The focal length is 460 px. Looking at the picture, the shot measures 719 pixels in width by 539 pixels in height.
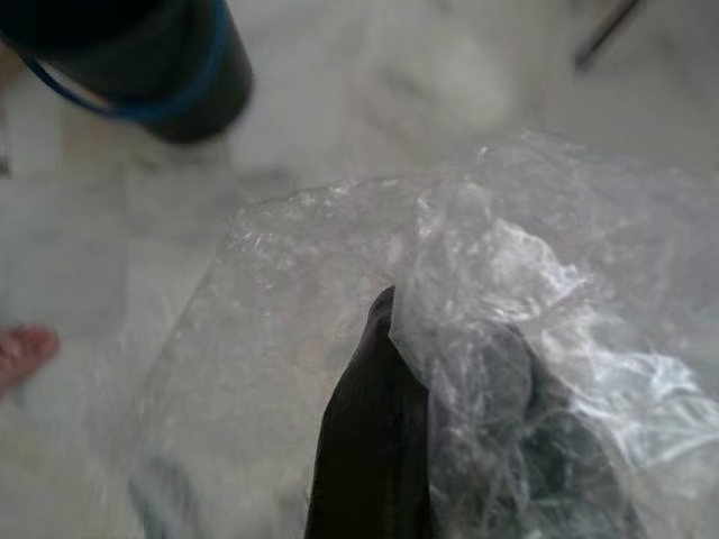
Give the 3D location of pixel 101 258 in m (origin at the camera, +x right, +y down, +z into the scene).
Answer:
(-0.450, -0.018, 0.787)

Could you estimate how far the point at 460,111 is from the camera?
0.759 m

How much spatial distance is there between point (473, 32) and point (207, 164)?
518 millimetres

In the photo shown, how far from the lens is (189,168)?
80.2 cm

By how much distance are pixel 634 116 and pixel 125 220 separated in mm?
885

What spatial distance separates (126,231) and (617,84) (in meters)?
0.875

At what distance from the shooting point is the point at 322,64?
801mm

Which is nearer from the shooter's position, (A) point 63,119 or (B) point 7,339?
(B) point 7,339

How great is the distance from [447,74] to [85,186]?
66.9cm

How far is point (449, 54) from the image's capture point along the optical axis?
2.569 feet

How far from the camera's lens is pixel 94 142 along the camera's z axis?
832 mm

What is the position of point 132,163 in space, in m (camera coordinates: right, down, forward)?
(-0.412, -0.190, 0.816)

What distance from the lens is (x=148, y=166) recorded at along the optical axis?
2.663 feet

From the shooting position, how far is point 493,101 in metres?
0.761

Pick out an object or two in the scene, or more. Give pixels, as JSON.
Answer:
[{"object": "crumpled clear plastic bag", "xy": [449, 292]}]

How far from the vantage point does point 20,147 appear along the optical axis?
0.848 meters
